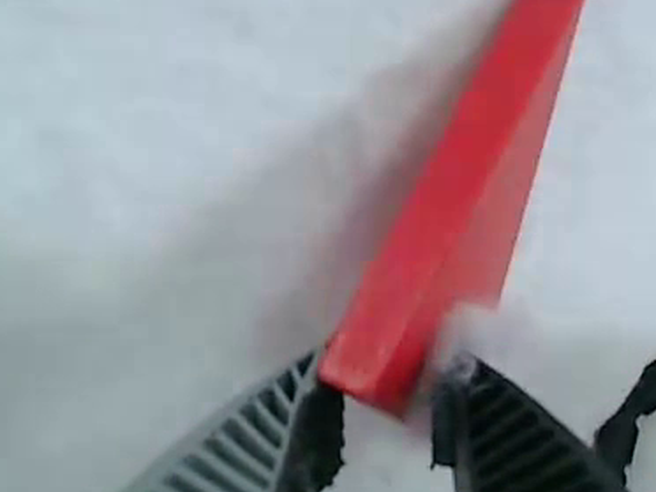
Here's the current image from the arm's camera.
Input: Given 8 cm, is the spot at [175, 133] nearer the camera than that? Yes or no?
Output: No
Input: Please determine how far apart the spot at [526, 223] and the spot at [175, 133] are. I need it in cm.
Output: 6.1 cm
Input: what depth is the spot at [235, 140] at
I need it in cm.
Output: 11.5 cm
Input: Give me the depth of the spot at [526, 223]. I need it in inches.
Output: 5.3 in
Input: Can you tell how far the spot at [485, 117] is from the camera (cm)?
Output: 11.0 cm
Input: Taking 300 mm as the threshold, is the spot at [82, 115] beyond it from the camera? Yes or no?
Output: No
